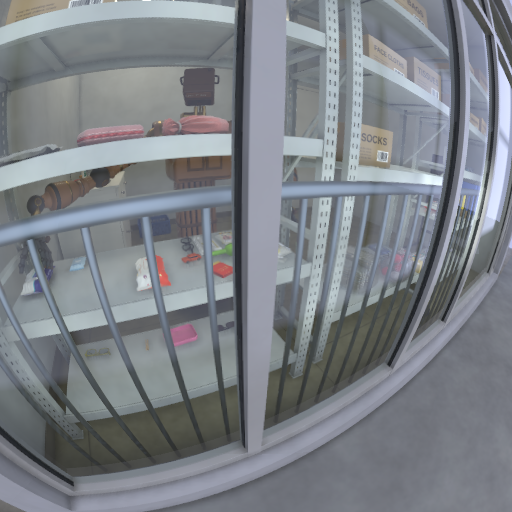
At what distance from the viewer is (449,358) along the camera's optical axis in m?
1.15

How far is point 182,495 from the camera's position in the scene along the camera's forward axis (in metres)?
0.52

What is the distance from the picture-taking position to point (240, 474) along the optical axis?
0.61 metres

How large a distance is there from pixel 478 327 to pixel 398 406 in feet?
3.68

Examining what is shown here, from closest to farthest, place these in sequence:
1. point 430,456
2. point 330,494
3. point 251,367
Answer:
point 251,367
point 330,494
point 430,456

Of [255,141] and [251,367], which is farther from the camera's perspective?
[251,367]

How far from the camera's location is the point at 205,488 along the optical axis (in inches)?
21.90

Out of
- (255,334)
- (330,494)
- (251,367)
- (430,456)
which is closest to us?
(255,334)

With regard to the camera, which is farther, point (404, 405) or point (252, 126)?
point (404, 405)

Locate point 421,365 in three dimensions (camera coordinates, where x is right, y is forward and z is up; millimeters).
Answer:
(884, 1060, -585)

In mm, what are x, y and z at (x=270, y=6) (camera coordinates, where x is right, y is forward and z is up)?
(18, 209, 317)

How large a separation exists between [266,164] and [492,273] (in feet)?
9.76

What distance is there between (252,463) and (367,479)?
47.2 cm

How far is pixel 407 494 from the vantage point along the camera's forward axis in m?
0.53

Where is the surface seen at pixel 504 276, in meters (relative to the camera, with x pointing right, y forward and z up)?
(3.082, 2.045, -0.254)

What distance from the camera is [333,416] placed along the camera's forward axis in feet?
2.70

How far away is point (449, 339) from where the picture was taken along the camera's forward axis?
1271 mm

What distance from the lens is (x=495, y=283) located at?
1913 millimetres

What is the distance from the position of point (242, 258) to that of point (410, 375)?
1189 millimetres

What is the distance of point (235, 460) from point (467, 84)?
1446mm

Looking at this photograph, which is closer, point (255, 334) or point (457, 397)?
point (255, 334)

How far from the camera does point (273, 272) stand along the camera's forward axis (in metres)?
0.38

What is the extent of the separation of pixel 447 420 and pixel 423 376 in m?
0.31
